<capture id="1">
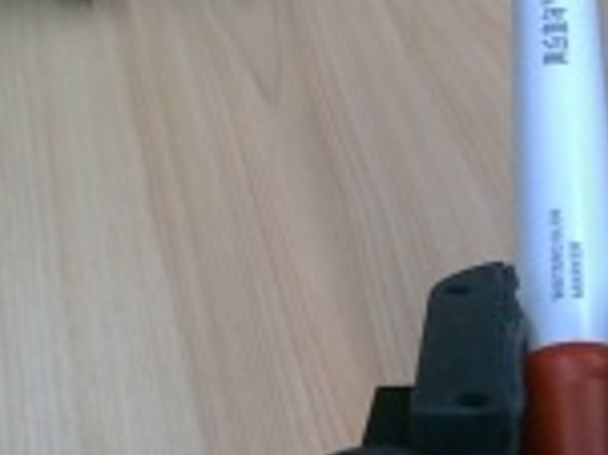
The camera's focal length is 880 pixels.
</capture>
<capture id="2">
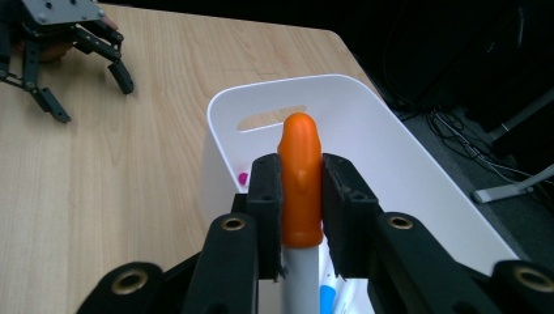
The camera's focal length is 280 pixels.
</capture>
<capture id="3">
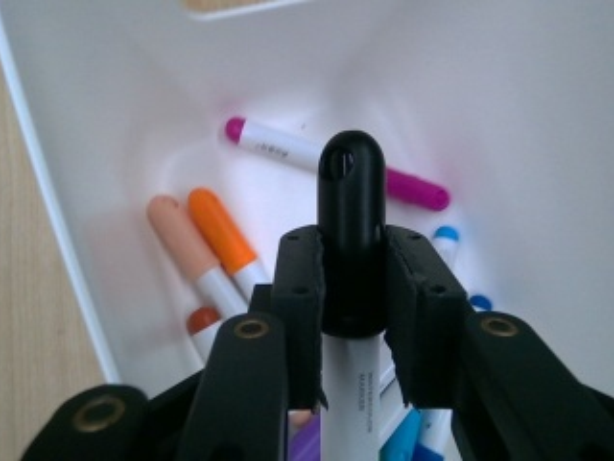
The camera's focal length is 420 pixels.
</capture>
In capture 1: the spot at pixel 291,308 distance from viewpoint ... 9.5 inches
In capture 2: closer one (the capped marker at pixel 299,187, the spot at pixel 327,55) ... The capped marker at pixel 299,187
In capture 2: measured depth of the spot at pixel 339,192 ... 3.2 inches
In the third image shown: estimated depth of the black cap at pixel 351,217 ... 3.9 inches
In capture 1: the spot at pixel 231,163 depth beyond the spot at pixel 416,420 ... 7.9 inches
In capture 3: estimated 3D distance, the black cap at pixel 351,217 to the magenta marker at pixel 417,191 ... 6.1 inches
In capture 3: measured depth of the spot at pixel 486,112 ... 8.1 inches
